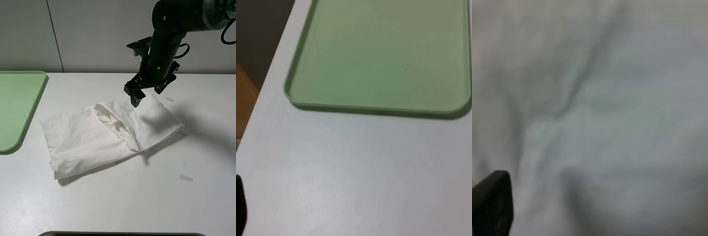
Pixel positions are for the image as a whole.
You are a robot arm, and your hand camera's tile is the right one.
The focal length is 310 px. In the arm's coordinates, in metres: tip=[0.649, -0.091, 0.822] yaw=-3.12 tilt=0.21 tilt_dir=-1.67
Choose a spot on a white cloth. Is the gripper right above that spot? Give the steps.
White cloth: pixel (610, 100)
Where the gripper would land: (608, 144)
Gap right in the image: about 0.002 m
Gap up in the image: about 0.026 m
Image right, in the arm's axes = (cos(yaw), sin(yaw)) = (cos(-3.12), sin(-3.12)) = (-1.000, -0.022)
Image up, in the arm's axes = (-sin(yaw), cos(yaw)) = (0.022, -1.000)
Move = gap right * image right + gap up * image up = 0.002 * (-1.000, -0.022) + 0.026 * (0.022, -1.000) = (-0.001, -0.026) m
New position = tip + move = (0.649, -0.091) + (-0.001, -0.026) = (0.648, -0.117) m
Length of the move = sqrt((-0.001)^2 + (-0.026)^2) = 0.026 m
Lined up (within 0.02 m)? 0.026 >= 0.02, so no
